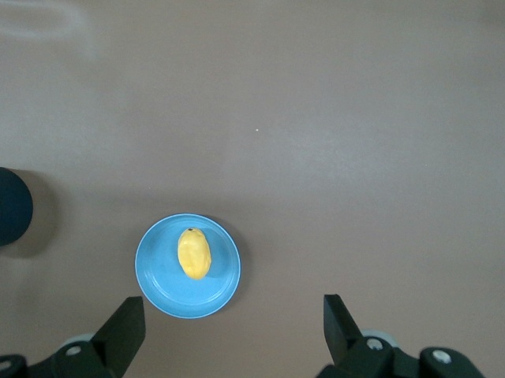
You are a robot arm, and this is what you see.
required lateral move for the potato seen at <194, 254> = left
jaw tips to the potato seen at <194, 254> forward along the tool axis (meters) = 0.345
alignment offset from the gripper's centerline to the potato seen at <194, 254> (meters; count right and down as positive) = -0.087, 0.090
